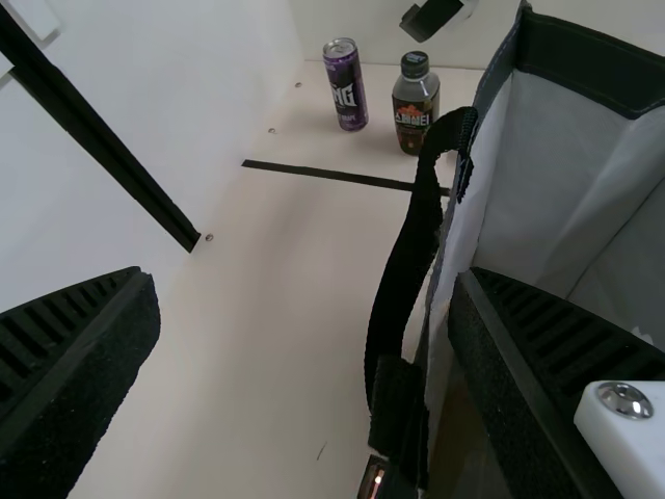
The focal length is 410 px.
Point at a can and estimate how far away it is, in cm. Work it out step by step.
Position in the image: (340, 52)
Endpoints: (338, 38), (353, 130)
Size in pixels = √((353 - 338)² + (130 - 38)²) = 93 px
Real size ≈ 15.7 cm
Depth = focal length × real size / size in pixels = 410 × 15.7 / 93 = 69.2 cm
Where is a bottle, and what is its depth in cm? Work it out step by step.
Position in the image: (417, 87)
Endpoints: (416, 51), (416, 154)
Size in pixels = 154 - 51 = 103 px
Real size ≈ 16.1 cm
Depth = focal length × real size / size in pixels = 410 × 16.1 / 103 = 64.1 cm
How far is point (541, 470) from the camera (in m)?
0.068
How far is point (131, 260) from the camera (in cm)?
56.9
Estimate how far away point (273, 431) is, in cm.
50.5
